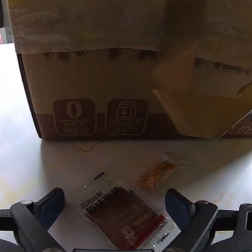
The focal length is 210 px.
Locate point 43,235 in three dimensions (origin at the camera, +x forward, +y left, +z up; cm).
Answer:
(6.6, 3.1, -4.1)

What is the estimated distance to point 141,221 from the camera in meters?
0.149

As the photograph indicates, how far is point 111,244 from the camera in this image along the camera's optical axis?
0.438 ft

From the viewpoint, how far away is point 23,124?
0.691 feet

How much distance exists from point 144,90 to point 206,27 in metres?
0.069

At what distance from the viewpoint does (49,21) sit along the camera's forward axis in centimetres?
11.5

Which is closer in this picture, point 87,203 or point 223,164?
point 87,203

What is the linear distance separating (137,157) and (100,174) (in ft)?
0.130

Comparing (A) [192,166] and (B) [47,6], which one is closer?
(B) [47,6]

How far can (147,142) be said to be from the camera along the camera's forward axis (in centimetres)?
20.8

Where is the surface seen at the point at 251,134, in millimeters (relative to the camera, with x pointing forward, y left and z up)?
(222, -154, -8)

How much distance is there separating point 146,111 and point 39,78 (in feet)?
0.303

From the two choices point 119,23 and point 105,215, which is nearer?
point 119,23

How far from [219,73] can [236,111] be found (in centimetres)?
4.1

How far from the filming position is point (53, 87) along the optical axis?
0.498 feet

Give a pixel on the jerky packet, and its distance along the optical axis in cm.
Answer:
(126, 219), 14.9 cm

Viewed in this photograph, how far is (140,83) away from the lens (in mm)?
158

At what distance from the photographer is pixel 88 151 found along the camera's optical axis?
0.193m
